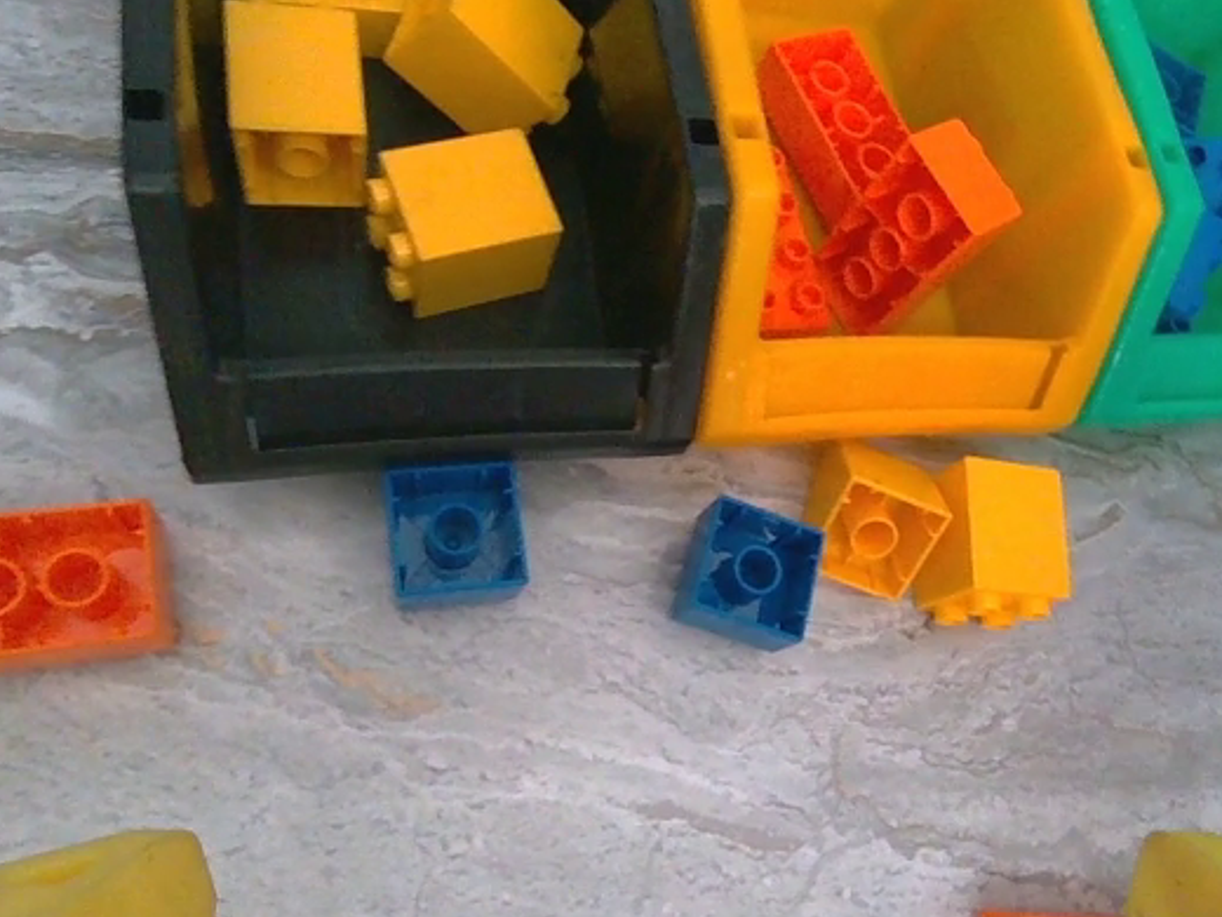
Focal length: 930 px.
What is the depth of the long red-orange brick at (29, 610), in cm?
19.7
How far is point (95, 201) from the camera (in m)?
0.242
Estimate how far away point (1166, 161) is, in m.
0.246
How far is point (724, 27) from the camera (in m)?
0.213
